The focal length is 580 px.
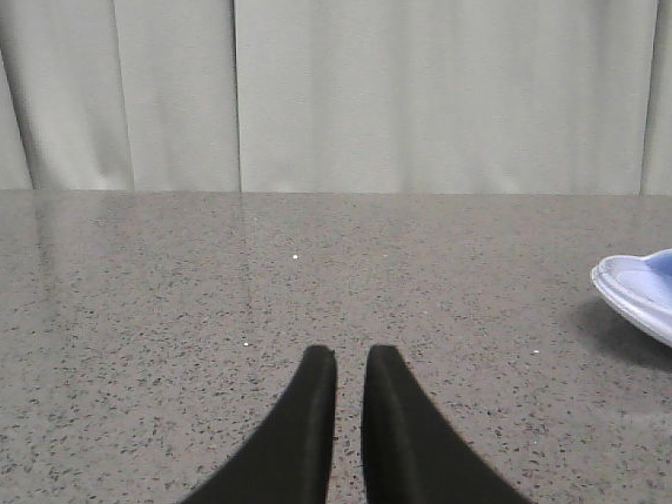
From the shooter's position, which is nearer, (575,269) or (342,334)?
(342,334)

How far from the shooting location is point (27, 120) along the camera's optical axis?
620 mm

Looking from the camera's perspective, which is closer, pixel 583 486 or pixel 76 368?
pixel 583 486

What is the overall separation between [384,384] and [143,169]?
0.59 meters

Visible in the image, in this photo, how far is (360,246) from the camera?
48.5 cm

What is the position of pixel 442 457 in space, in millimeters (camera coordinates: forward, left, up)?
(77, -14, -27)

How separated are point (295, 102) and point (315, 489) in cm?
55.8

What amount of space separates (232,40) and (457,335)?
389 mm

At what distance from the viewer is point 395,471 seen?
0.246ft

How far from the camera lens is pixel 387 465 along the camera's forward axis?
8.2cm

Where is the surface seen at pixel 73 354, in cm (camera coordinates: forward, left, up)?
(33.4, 14.6, -5.7)

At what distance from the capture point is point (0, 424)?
10.94 inches

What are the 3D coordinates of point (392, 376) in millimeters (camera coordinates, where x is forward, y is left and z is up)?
(99, -10, -21)

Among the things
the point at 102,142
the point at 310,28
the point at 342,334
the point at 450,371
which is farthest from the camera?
the point at 102,142

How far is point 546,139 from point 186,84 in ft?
1.24

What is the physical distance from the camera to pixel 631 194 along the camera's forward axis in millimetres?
615

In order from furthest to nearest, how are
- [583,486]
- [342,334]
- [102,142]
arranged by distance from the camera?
[102,142] > [342,334] > [583,486]

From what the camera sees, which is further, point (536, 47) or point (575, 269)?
point (536, 47)

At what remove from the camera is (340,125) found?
1.982 feet

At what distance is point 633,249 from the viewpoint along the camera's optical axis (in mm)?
468

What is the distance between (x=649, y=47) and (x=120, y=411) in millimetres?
568

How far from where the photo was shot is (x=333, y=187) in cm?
63.0

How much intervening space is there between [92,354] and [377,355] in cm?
27.0
